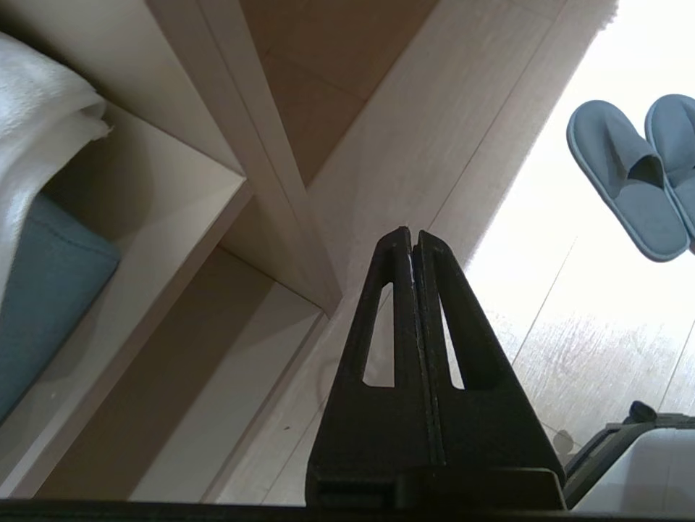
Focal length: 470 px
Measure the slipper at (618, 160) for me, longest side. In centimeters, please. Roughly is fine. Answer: 27
